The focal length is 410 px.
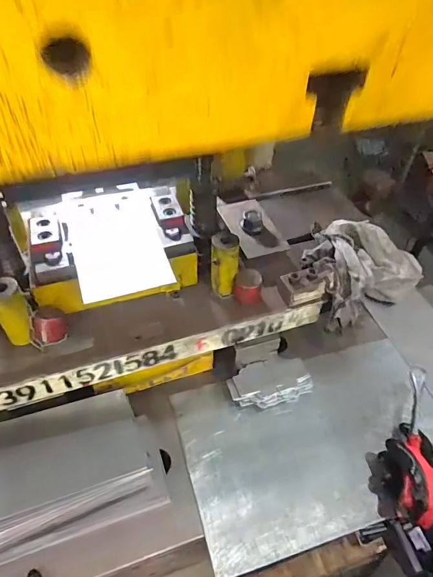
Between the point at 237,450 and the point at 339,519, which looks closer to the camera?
the point at 339,519

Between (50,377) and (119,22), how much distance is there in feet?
1.533

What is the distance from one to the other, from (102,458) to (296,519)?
0.270 m

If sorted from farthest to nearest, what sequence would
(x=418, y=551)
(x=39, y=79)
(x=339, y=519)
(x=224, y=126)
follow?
(x=339, y=519) → (x=418, y=551) → (x=224, y=126) → (x=39, y=79)

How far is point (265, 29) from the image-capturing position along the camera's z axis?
21.1 cm

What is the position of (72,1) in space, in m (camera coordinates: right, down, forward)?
(-0.062, -0.123, 0.176)

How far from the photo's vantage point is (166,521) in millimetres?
540

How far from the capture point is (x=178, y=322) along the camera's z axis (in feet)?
1.992

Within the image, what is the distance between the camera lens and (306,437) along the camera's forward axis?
62.9cm

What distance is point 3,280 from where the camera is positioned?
1.705ft

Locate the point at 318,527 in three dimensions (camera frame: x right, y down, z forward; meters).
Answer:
(0.135, 0.315, 0.539)

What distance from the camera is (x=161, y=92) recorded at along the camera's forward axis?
21.5 centimetres

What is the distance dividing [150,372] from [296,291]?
258 mm

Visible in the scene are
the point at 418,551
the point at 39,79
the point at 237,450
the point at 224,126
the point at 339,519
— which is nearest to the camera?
the point at 39,79

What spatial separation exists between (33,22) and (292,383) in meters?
0.592

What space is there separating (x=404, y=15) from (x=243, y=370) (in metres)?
0.525

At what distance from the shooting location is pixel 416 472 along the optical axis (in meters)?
0.511

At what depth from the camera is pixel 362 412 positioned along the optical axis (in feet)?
2.169

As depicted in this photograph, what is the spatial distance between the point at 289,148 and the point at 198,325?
29.15 inches

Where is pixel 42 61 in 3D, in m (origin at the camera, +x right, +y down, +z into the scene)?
(-0.080, -0.105, 0.189)

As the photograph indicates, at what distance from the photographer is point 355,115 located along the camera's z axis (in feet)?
0.867

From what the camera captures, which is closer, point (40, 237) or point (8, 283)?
point (8, 283)
